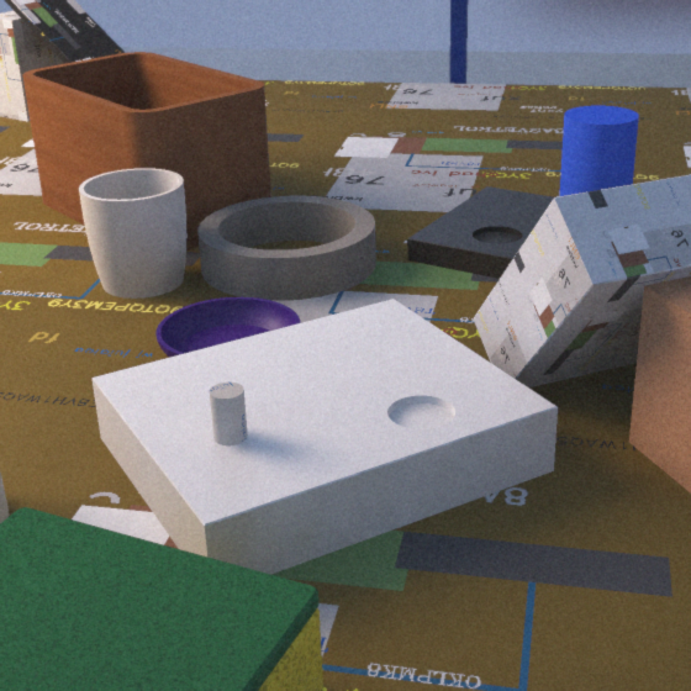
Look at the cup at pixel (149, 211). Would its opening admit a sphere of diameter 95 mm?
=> no
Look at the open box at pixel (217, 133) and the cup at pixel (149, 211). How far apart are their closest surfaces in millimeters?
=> ~11 mm
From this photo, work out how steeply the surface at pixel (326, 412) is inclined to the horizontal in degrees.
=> ~0°
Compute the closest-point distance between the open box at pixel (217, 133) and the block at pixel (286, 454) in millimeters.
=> ~177 mm
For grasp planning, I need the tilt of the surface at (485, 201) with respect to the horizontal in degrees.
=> ~0°
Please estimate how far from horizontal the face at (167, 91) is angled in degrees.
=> ~90°
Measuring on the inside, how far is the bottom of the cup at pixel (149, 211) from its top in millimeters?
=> ~51 mm
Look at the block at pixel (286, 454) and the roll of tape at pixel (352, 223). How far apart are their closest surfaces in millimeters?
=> ~77 mm
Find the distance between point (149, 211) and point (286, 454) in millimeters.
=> ~218 mm
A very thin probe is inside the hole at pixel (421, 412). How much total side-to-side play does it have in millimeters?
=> ~25 mm
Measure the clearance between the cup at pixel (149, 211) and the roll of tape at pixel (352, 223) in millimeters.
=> ~7 mm
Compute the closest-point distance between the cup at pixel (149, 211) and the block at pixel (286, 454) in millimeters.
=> ~122 mm
